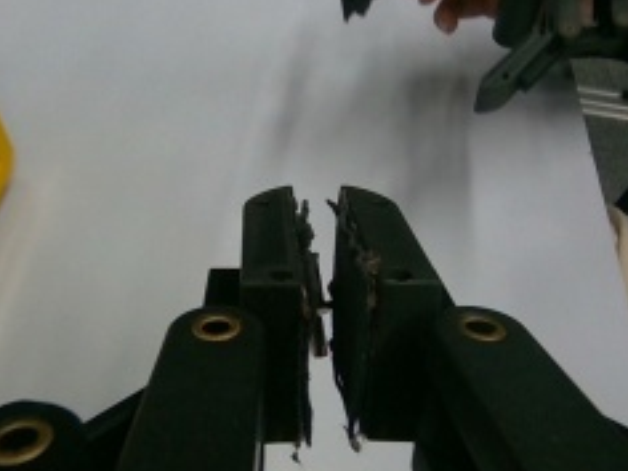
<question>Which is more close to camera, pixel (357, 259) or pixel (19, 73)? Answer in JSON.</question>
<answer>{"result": "pixel (357, 259)"}</answer>
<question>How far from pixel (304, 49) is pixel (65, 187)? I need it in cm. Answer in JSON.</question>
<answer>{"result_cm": 20.0}</answer>
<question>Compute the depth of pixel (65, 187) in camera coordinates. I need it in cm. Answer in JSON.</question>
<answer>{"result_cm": 32.6}</answer>
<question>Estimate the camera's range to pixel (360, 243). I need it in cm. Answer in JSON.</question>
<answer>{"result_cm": 8.7}</answer>
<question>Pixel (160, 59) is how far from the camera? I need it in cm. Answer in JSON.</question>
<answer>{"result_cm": 40.0}</answer>
